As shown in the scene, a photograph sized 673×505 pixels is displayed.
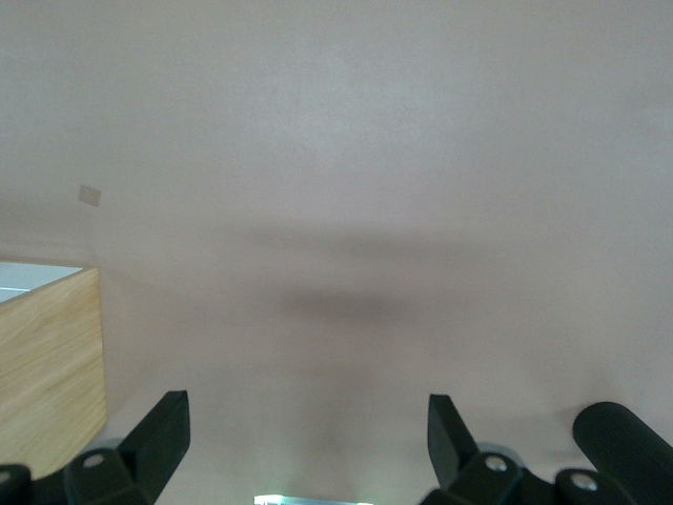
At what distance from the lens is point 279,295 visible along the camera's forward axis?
0.59 m

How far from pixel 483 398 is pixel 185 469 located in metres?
0.49

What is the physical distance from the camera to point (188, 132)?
538 millimetres

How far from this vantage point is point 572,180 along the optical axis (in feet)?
1.78

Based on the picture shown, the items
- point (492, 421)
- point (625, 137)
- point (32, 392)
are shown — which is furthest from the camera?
point (492, 421)

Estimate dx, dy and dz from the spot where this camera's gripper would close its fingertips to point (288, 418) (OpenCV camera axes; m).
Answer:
(-0.068, 0.196, 0.469)

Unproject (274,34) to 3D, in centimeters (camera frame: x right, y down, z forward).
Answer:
(-8.1, -27.7, 50.9)

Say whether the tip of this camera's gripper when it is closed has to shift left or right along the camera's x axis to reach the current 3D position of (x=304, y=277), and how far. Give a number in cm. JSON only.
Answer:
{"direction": "left", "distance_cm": 3.9}

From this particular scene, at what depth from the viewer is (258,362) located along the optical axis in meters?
0.61

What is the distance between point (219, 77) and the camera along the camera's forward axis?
52.2 cm

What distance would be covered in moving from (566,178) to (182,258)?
0.54 meters

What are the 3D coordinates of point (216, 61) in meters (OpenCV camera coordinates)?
(-0.158, -0.247, 0.518)

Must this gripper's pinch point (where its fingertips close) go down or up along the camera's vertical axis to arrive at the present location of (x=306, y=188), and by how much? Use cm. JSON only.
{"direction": "up", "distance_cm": 14.8}

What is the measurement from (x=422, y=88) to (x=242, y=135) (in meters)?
0.24

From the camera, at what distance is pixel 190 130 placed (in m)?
0.54

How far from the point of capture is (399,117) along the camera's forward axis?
529mm

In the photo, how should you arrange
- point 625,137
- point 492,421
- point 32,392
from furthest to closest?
point 492,421 → point 625,137 → point 32,392

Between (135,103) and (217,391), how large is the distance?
16.86 inches

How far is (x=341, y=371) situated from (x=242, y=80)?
0.43 m

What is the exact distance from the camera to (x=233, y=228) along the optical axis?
22.29 inches

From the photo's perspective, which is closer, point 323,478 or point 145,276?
point 145,276

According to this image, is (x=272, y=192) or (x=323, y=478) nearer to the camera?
(x=272, y=192)

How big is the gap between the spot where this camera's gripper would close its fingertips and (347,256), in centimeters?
41.3

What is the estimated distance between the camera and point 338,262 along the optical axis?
22.61 inches

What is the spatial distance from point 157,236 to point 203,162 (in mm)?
125

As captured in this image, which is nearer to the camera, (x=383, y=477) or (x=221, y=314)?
(x=221, y=314)

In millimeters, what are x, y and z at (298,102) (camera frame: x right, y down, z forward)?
(-53, -197, 527)
